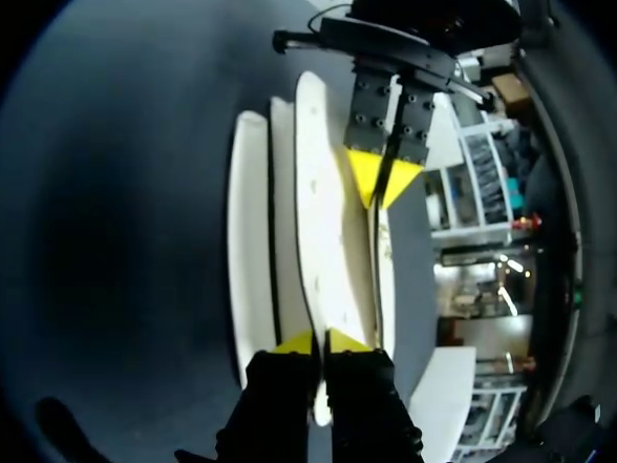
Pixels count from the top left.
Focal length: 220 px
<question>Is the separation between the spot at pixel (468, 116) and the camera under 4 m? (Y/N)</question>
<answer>Y</answer>
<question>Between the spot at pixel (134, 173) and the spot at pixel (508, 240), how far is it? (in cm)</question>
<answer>Measured in 3D, the distance from the spot at pixel (508, 240) to the spot at pixel (134, 173) is 297.6 cm.</answer>
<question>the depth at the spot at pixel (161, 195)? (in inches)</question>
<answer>Along the camera's viewing axis, the spot at pixel (161, 195) is 3.9 in out.</answer>
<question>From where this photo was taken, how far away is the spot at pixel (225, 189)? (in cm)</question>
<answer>The estimated depth of the spot at pixel (225, 189) from the camera is 13.1 cm.</answer>
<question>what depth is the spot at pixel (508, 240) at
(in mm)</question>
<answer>In this image, the depth of the spot at pixel (508, 240) is roughly 1824 mm.</answer>
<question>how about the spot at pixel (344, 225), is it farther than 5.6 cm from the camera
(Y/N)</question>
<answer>Y</answer>
